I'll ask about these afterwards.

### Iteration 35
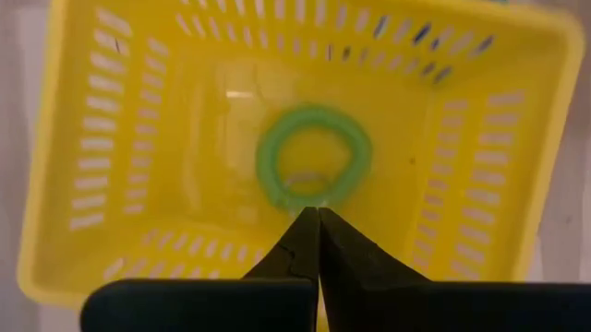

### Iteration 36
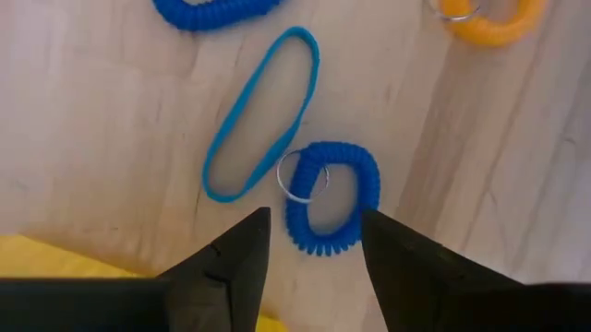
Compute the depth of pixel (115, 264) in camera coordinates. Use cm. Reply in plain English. Roughly 12.8 centimetres from the viewpoint.
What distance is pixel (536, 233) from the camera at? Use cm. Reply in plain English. Roughly 17.6 centimetres.
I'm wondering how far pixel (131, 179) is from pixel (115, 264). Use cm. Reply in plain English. 3.8 centimetres or so.
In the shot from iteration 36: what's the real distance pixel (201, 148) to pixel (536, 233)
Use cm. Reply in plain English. roughly 19.6 centimetres
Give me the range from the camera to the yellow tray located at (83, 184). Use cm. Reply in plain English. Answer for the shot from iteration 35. Roughly 10.3 centimetres from the viewpoint.
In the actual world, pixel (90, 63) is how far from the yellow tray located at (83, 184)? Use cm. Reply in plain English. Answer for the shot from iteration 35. Somewhere around 4.1 centimetres.
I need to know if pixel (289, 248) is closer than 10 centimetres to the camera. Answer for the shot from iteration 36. nope
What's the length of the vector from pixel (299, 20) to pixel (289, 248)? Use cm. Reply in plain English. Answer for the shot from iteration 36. About 10.2 centimetres, straight-line.
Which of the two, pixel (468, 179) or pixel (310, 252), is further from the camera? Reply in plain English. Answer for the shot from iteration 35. The farther one is pixel (468, 179).
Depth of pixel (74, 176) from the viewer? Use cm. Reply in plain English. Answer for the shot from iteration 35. Its depth is about 9.9 centimetres.
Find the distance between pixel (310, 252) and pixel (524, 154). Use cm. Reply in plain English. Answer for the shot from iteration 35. The distance is about 7.8 centimetres.
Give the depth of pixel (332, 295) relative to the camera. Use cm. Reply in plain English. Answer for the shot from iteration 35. About 7.8 centimetres.
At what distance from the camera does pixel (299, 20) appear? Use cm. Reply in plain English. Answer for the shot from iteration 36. That's 12.4 centimetres.
